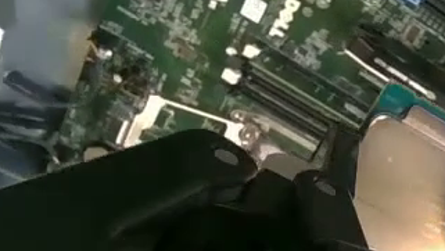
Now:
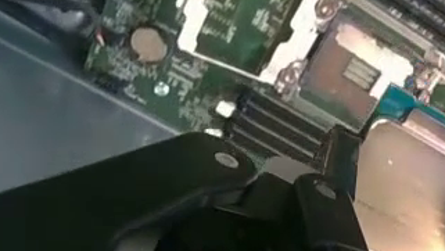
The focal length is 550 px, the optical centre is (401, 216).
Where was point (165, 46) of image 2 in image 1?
hidden
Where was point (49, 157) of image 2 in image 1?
hidden
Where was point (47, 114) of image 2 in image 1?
hidden
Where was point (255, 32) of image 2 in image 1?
hidden
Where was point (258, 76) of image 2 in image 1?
hidden
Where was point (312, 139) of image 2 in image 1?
hidden
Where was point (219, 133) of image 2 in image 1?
hidden
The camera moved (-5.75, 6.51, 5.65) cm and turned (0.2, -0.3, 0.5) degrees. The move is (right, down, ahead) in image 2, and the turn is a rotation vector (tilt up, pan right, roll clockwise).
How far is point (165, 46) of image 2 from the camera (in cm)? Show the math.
Match in image 1: hidden, so can't triangulate
Estimated depth ≈ 32.0 cm
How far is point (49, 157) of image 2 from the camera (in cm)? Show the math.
Match in image 1: hidden, so can't triangulate
Estimated depth ≈ 34.6 cm
